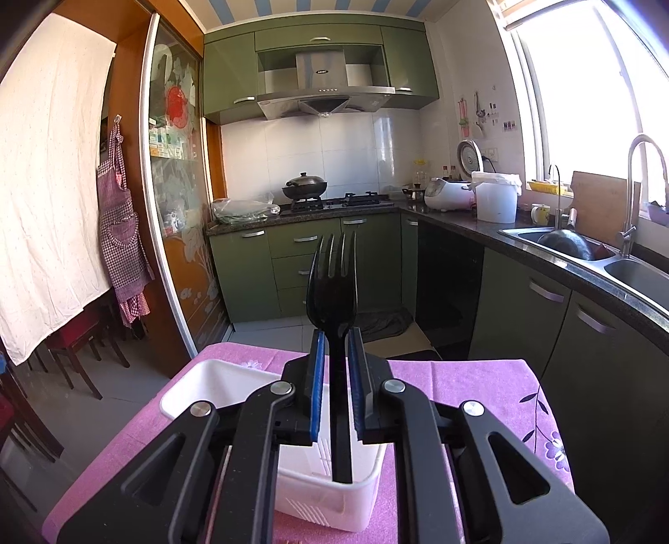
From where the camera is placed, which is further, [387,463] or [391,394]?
[387,463]

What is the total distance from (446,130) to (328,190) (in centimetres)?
107.9

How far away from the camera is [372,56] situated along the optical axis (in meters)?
1.50

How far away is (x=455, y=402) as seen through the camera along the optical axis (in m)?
0.28

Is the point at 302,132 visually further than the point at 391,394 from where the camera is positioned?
Yes

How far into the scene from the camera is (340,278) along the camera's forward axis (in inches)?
4.85

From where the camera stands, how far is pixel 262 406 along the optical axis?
0.07 m

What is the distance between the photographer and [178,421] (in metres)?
0.06

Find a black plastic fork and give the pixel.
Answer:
(333, 284)

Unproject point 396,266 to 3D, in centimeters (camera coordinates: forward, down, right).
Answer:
(175.7, -6.5, 44.4)

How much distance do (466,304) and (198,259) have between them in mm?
1476

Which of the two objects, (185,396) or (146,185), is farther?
(146,185)

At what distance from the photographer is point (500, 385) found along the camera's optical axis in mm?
288

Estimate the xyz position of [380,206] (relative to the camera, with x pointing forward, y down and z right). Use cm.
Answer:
(162.9, -45.3, 31.4)

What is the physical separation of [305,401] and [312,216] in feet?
5.13

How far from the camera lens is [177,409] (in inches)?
5.15

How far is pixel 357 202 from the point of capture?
173.5 cm

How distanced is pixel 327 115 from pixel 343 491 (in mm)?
2081
